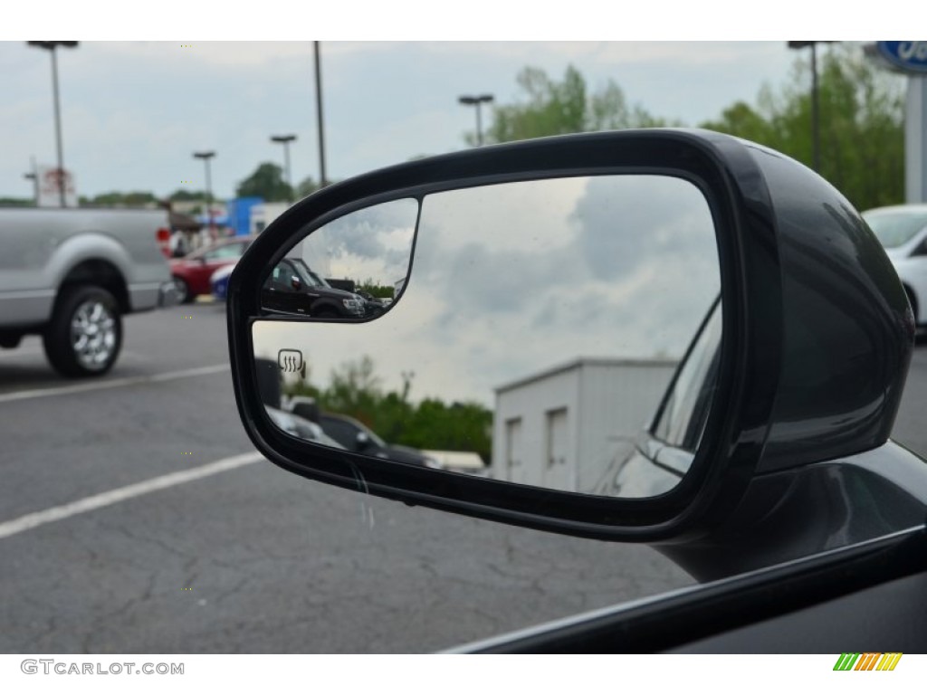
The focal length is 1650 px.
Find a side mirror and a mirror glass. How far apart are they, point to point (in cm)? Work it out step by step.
Side mirror: pixel (586, 329), depth ≈ 64.0 cm
Mirror glass: pixel (504, 333), depth ≈ 64.9 cm
Gap across the image ≈ 3.2 cm
Depth gap = 64.9 − 64.0 = 0.9 cm
Straight-line distance = √(gap across the image² + depth gap²) = √(3.2² + 0.9²) = 3.3 cm
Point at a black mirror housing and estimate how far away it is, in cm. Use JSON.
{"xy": [757, 347], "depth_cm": 51.2}
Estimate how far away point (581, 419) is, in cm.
64.5
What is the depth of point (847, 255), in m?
0.534
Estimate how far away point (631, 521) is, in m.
0.554
